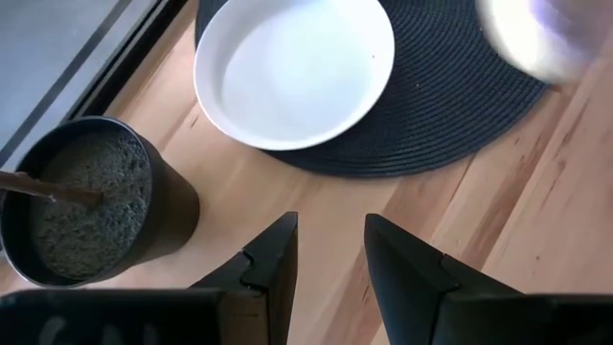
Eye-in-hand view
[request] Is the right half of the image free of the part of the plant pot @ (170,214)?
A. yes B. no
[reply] A
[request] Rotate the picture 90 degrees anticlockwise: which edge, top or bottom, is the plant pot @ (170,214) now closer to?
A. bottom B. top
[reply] A
